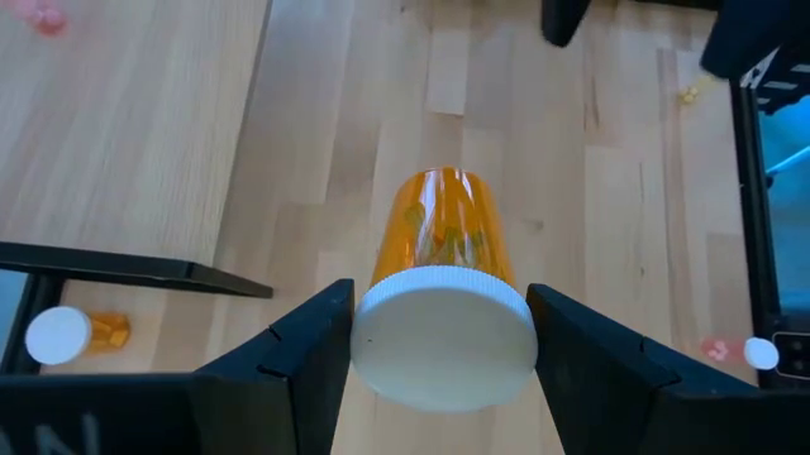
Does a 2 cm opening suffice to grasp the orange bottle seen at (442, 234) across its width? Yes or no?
No
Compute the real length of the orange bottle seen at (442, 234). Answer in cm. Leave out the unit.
7.6
